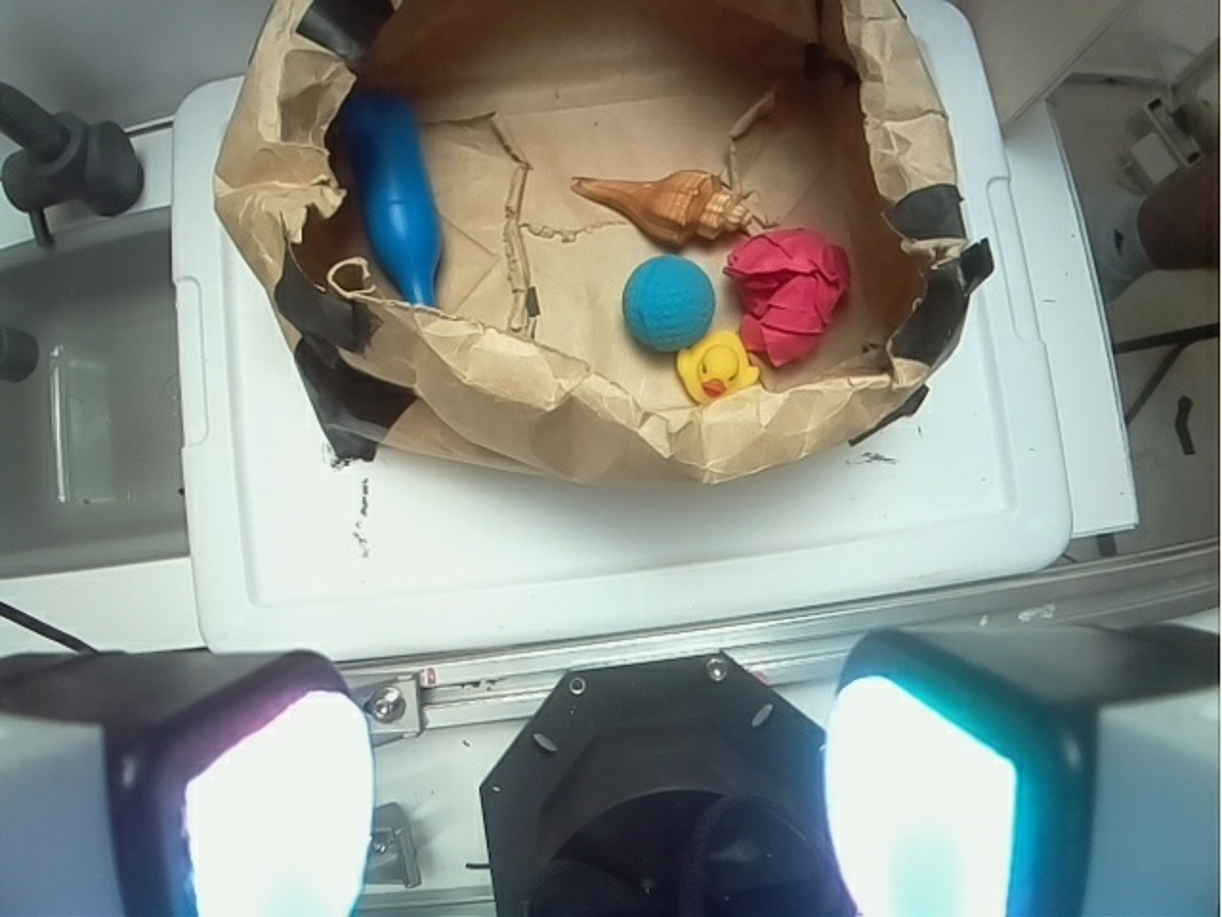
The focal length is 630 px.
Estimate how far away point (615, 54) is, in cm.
29.8
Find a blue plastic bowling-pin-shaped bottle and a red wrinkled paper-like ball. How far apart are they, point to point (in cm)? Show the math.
Blue plastic bowling-pin-shaped bottle: pixel (396, 191), depth ≈ 28.3 cm
Red wrinkled paper-like ball: pixel (787, 287), depth ≈ 26.4 cm
Gap in the image plane ≈ 17.9 cm
Depth gap = 28.3 - 26.4 = 1.9 cm
Distance = sqrt(gap in the image plane^2 + depth gap^2) = sqrt(17.9^2 + 1.9^2) = 18.0 cm
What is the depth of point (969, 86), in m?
0.317
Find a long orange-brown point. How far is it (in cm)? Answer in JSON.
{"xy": [674, 203], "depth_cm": 28.3}
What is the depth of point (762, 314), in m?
0.270
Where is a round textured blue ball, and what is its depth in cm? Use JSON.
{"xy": [671, 302], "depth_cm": 27.1}
